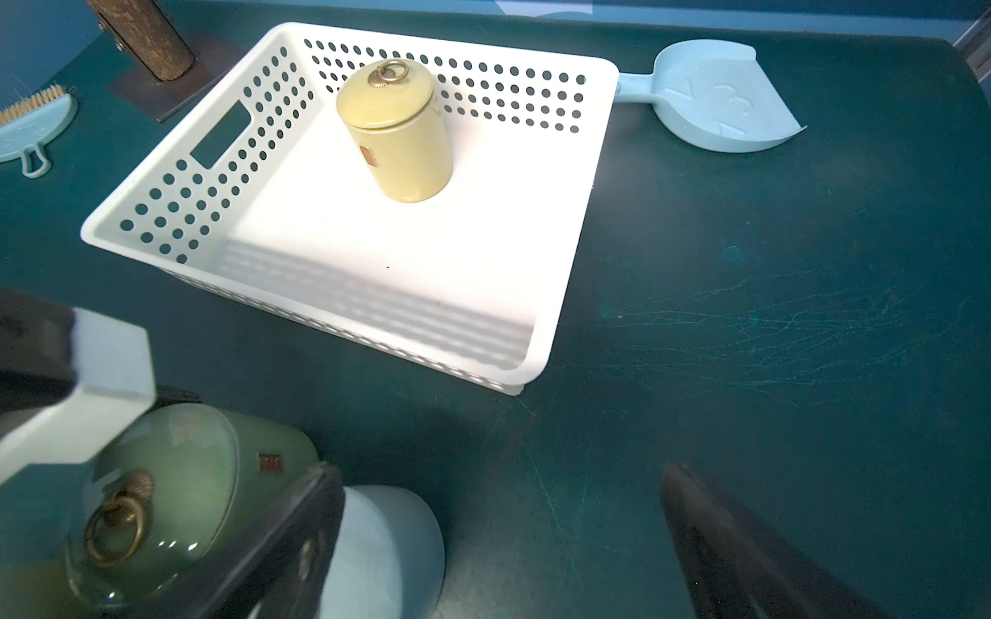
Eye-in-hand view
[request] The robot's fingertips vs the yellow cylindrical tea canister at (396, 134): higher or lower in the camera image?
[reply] Lower.
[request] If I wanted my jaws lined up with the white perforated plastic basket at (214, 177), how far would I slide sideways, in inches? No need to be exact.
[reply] Left: 10 in.
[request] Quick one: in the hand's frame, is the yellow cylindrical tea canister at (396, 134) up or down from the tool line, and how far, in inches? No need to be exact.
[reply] Up: 3 in.
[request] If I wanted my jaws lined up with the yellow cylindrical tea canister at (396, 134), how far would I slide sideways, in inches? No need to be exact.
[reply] Left: 3 in.
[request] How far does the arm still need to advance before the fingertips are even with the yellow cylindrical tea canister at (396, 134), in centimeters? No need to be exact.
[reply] 23 cm.
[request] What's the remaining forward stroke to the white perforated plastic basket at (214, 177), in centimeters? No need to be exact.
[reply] 26 cm.
